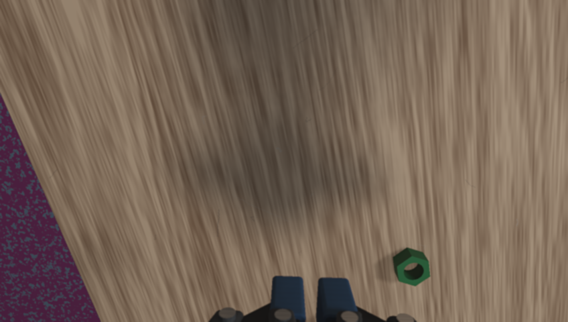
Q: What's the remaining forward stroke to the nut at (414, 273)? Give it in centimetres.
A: Approximately 9.6 cm.
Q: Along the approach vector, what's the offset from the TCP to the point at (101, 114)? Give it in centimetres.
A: The point at (101, 114) is 9.5 cm ahead.
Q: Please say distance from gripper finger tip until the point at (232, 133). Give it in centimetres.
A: It measures 11.0 cm.
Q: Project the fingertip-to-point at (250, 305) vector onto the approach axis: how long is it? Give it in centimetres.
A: 10.4 cm along the approach axis.
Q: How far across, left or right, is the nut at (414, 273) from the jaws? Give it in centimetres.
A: 7.3 cm to the right.
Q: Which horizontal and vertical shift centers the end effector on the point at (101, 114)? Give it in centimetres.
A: About 11.3 cm to the left and 5.0 cm up.
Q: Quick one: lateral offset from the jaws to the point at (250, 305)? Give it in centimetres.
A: Close to 3.2 cm to the left.
